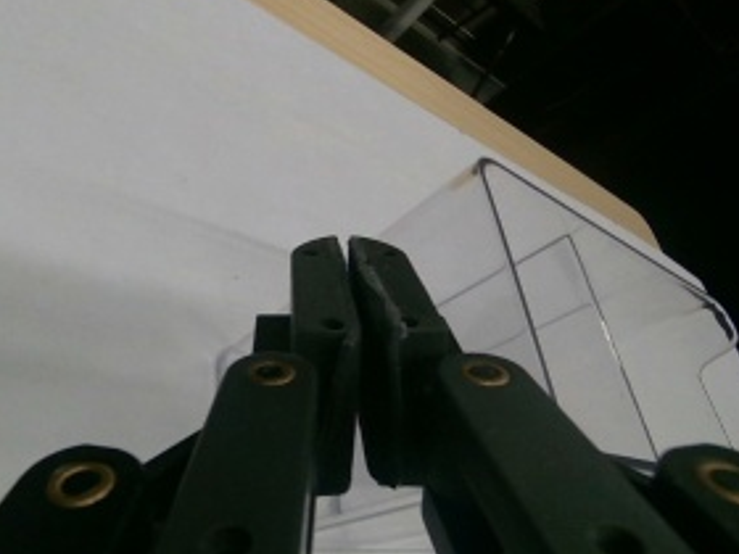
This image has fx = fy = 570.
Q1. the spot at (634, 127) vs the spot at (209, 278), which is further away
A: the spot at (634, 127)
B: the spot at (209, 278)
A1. A

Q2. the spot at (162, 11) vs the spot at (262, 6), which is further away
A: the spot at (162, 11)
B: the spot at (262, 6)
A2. B

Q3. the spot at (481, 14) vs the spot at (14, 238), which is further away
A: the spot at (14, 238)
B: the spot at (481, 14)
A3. B

